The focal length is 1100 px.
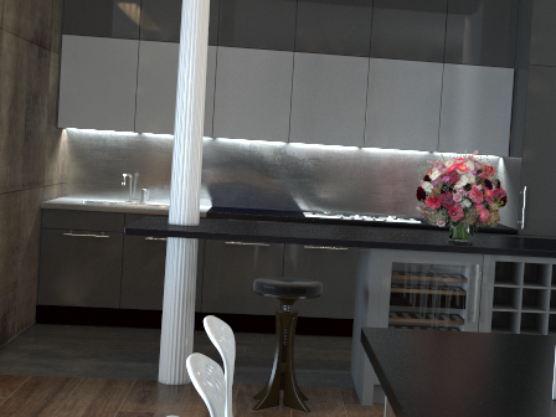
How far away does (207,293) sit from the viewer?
841 centimetres

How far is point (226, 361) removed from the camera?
11.7 feet

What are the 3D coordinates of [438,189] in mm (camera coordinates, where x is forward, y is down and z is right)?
(6337, -111, 932)

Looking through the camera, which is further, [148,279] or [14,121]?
[148,279]

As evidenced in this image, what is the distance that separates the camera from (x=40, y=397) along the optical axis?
20.0 feet

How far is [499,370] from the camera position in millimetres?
3608

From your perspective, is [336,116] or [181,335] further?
[336,116]

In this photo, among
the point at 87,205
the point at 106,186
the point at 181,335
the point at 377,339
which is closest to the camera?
the point at 377,339

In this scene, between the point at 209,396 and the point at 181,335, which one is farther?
the point at 181,335

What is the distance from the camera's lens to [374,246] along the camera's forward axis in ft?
20.1

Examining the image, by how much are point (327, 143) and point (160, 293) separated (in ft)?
5.74

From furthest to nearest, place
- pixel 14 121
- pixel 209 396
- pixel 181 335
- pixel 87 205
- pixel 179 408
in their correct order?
1. pixel 87 205
2. pixel 14 121
3. pixel 181 335
4. pixel 179 408
5. pixel 209 396

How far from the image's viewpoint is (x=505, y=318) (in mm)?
6510

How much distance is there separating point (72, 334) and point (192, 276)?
1.85 metres

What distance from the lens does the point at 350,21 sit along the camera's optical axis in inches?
343

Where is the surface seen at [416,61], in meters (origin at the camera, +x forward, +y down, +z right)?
(8.74, -1.18, 1.11)

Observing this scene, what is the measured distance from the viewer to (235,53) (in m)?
8.73

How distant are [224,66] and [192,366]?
5.95m

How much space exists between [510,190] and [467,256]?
8.81ft

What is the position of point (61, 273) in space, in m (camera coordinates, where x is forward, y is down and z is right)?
(8.40, 0.48, -1.59)

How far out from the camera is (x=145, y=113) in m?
8.75

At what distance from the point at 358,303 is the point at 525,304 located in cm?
106

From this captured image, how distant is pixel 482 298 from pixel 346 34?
3220 millimetres
